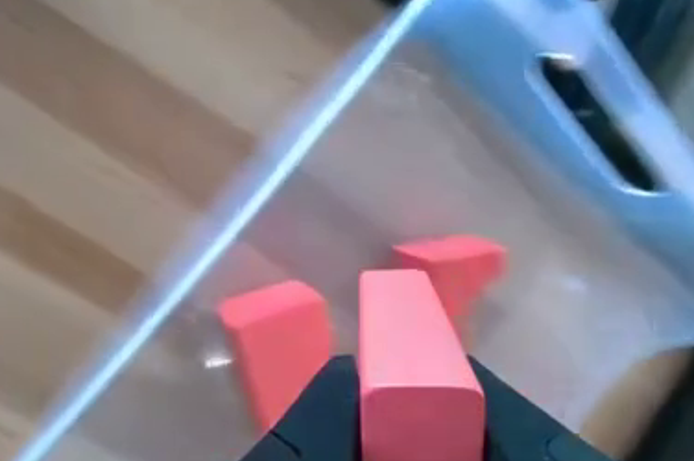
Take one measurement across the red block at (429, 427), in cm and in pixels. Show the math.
Physical span ≈ 1.6 cm
Endpoints: (360, 430), (484, 426)
Apparent span = √((484 − 360)² + (430 − 426)²) = 124 px
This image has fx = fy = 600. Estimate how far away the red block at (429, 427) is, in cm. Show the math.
Distance from the camera = focal length × physical span / apparent span = 600 × 1.6 / 124 = 7.7 cm
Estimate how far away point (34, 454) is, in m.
0.203
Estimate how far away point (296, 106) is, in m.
0.209
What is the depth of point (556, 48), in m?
0.167
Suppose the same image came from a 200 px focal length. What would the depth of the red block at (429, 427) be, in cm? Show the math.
Distance from the camera = focal length × physical span / apparent span = 200 × 1.6 / 124 = 2.6 cm
